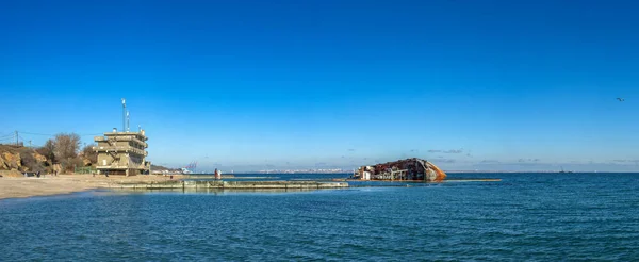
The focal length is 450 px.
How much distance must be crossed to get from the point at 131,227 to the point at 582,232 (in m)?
33.0

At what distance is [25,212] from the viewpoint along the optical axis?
41.3 metres

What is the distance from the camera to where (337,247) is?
26047mm

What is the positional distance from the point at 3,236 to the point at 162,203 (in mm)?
27559

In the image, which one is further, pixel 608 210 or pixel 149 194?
pixel 149 194

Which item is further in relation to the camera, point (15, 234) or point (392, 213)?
point (392, 213)

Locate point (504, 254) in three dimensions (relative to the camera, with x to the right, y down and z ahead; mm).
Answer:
(10055, 6694, 24391)

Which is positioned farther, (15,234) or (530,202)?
(530,202)

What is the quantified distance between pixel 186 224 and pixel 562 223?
3092 cm

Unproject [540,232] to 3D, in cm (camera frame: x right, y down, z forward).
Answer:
(1567, 721, 3178)

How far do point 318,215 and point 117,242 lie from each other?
19.4 meters

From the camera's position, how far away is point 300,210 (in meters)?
47.7

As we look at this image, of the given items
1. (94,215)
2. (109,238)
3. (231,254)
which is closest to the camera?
(231,254)

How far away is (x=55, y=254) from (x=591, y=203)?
188ft

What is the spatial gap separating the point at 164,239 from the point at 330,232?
11.2 m

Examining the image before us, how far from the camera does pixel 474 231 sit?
105 ft

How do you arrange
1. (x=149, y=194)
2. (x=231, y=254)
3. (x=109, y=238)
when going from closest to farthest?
(x=231, y=254), (x=109, y=238), (x=149, y=194)

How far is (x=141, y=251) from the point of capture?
80.5ft

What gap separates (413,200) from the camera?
61344mm

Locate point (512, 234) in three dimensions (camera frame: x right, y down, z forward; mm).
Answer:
(13255, 7120, 30734)

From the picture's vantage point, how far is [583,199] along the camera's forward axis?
62969mm

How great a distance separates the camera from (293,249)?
2548cm

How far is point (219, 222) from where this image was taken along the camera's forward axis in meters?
37.6
